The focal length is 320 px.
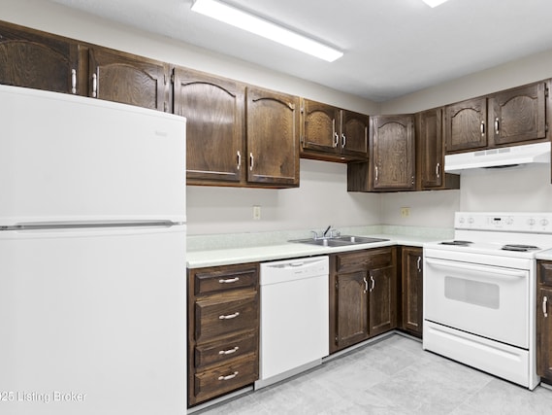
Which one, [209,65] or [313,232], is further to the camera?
[313,232]

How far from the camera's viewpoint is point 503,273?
2.27 m

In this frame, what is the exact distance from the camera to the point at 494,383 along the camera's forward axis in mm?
2246

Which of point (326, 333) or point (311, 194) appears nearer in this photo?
point (326, 333)

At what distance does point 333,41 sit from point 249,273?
1.87m

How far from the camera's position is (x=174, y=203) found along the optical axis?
1.70m

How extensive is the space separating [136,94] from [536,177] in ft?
10.4

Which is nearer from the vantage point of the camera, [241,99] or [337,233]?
[241,99]

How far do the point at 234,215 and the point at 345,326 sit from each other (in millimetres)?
1322

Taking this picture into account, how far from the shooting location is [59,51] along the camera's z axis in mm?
1827

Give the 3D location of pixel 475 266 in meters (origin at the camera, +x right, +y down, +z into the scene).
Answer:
(1.53, 0.45, 2.43)

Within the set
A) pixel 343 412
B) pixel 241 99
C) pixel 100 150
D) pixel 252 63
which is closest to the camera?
pixel 100 150

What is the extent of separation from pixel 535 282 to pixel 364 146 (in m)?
1.82

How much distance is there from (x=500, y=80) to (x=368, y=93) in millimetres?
1284

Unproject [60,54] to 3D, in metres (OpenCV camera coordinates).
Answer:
(-1.18, -0.84, 1.83)

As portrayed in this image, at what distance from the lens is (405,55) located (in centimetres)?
273

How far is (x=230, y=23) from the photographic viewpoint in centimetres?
221

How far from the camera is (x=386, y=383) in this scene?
2.29 metres

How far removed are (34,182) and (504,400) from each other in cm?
288

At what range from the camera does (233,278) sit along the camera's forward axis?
6.94 feet

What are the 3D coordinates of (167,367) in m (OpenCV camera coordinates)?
(-0.55, 0.81, 1.67)

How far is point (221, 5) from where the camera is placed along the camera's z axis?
6.65 ft

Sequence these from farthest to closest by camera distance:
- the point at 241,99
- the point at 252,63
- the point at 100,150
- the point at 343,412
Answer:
1. the point at 252,63
2. the point at 241,99
3. the point at 343,412
4. the point at 100,150
